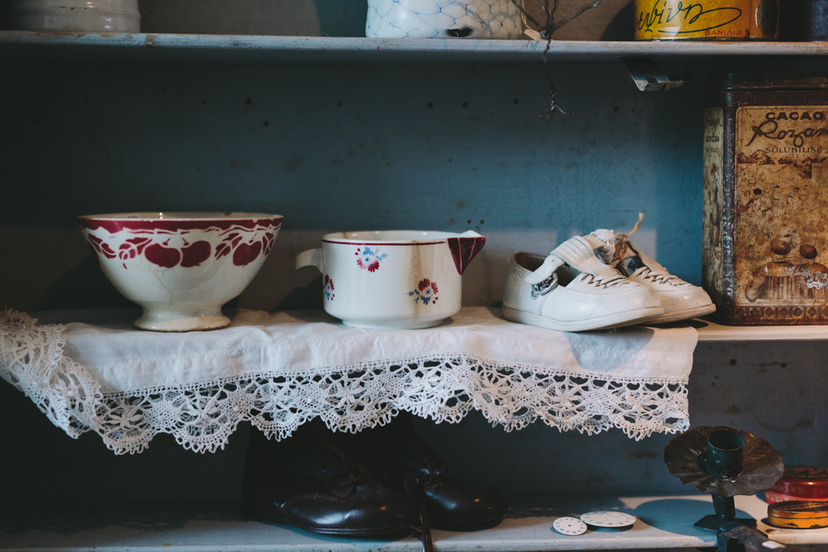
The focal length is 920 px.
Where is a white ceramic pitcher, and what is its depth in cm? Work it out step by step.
Pixel: (392, 275)
Edges: (297, 267), (463, 270)
Size in pixels = √((463 − 297)² + (270 − 267)²) = 166 px
Real size ≈ 12.5 cm
Distance from the camera = focal length × real size / size in pixels = 920 × 12.5 / 166 = 69.3 cm
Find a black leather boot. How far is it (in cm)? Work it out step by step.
Pixel: (421, 474)
Edges: (335, 435), (497, 520)
Size in pixels = √((497 − 335)² + (520 − 435)²) = 183 px
Real size ≈ 14.6 cm
Distance from the camera = focal length × real size / size in pixels = 920 × 14.6 / 183 = 73.4 cm
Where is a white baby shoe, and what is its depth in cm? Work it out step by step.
Pixel: (574, 289)
Edges: (506, 281), (658, 301)
Size in pixels = √((658 − 506)² + (301 − 281)²) = 153 px
Real size ≈ 11.7 cm
Distance from the camera = focal length × real size / size in pixels = 920 × 11.7 / 153 = 70.4 cm
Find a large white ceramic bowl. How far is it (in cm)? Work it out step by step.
Pixel: (180, 261)
Edges: (98, 261), (267, 257)
Size in pixels = √((267 − 98)² + (261 − 257)²) = 169 px
Real size ≈ 12.4 cm
Distance from the camera = focal length × real size / size in pixels = 920 × 12.4 / 169 = 67.5 cm
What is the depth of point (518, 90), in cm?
79.9
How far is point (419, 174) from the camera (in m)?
0.805
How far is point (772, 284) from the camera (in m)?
0.731
